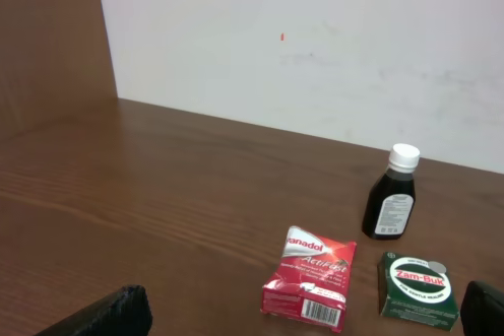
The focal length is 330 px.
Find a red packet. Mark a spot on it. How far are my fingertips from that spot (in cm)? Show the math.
Where the fingertips would meet: at (295, 300), depth ≈ 9.5 cm
Red packet: at (308, 279), depth ≈ 27.4 cm
Ahead = object depth - fingertip depth = 27.4 - 9.5 = 17.9 cm
Right of the fingertips ≈ 0.9 cm
Down from the fingertips ≈ 4.6 cm
Total distance = √(ahead² + right² + down²) = √(17.9² + 0.9² + 4.6²) = 18.5 cm
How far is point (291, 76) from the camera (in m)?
0.587
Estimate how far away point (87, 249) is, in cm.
32.9
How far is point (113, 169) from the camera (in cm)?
46.3
